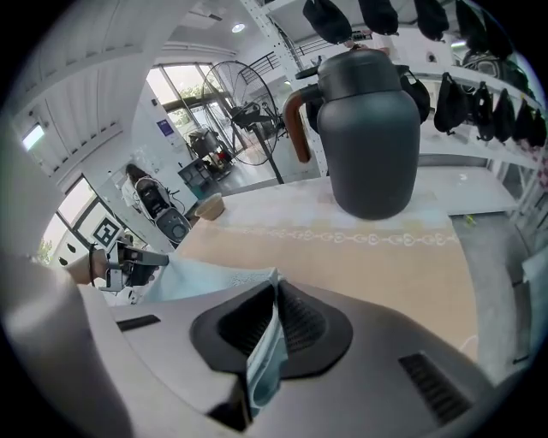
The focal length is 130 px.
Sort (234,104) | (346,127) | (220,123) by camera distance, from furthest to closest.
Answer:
(220,123) > (234,104) > (346,127)

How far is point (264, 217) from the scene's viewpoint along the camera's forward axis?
12.07 inches

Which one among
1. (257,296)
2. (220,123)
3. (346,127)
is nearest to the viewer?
(257,296)

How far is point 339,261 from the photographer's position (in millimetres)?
162

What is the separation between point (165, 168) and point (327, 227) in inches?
133.97

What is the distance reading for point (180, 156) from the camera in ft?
8.815

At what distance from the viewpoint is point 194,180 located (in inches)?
115.01

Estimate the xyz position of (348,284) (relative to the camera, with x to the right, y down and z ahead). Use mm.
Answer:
(90, 82, 136)

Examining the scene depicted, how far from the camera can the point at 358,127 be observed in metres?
0.104

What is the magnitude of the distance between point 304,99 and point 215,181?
3688 mm

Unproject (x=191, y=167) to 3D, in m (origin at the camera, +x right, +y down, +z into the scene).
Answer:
(-2.177, -1.298, 2.857)

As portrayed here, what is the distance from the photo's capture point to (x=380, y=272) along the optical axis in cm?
12.6

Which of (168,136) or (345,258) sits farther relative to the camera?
(168,136)

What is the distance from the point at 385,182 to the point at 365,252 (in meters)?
0.095

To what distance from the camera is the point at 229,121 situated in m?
0.760

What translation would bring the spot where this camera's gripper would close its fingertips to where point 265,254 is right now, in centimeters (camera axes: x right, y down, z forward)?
(-1.3, 1.4, 12.1)

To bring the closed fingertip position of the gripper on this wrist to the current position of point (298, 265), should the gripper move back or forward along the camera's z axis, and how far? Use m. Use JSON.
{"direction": "forward", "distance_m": 0.079}

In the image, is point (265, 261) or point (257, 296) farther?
point (265, 261)

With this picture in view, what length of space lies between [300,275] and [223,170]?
3.946m

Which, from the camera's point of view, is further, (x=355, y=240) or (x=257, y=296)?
(x=355, y=240)

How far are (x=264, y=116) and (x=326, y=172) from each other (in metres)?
0.502

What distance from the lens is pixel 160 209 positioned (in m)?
1.246

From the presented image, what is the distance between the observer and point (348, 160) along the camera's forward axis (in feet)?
0.460

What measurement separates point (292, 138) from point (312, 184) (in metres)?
0.148

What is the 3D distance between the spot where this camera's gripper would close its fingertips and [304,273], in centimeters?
8.6

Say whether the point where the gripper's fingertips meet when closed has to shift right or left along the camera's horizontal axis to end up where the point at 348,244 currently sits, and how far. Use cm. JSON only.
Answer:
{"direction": "right", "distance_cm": 11.4}

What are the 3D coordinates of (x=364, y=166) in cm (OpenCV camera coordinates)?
(10.5, -6.1, 13.0)
